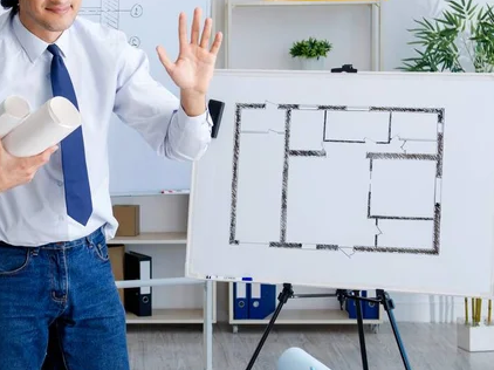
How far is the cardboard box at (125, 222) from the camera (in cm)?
543.0
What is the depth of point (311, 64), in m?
5.457
